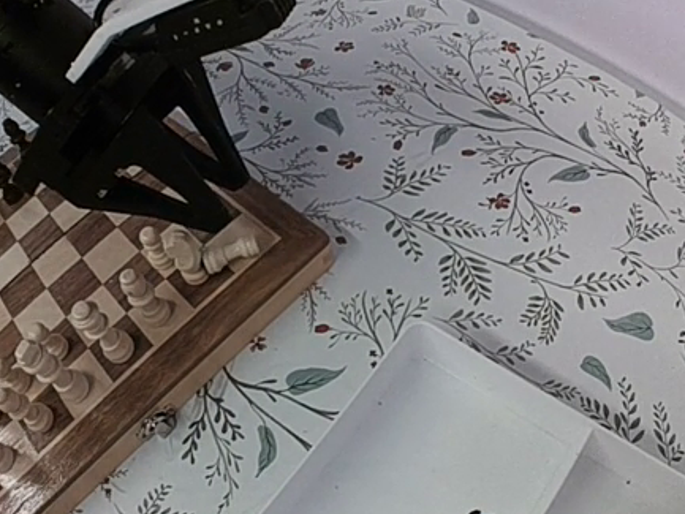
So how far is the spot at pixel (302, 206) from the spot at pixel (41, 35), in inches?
~7.8 in
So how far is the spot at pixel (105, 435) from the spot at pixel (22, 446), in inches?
~2.2 in
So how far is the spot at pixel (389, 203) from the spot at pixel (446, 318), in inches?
~3.5 in
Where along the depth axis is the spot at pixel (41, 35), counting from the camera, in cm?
~20.0 cm
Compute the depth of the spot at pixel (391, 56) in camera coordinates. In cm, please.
~43.9 cm
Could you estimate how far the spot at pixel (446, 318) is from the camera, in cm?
~29.8 cm
